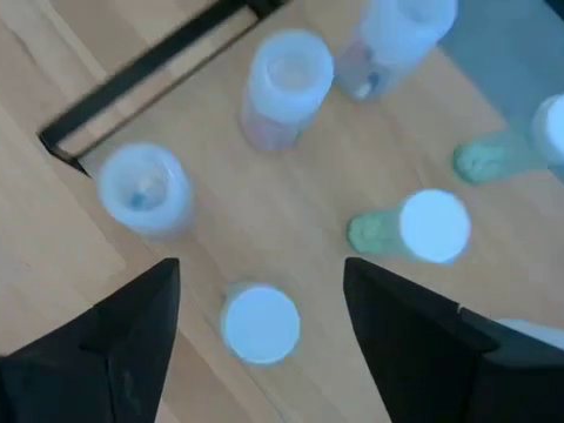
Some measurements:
Operator: Tell me how far the end effector's fingertips are from the small translucent white bottle @ (289,82). [metres]
Robot: 0.077 meters
Operator: Need to align with the white cap @ (435,221): what's my horizontal and vertical correction in metres?
Robot: 0.066 meters to the right / 0.003 meters up
Operator: Estimate the distance between the camera and the white cap @ (435,221). [metres]
Robot: 0.138 meters
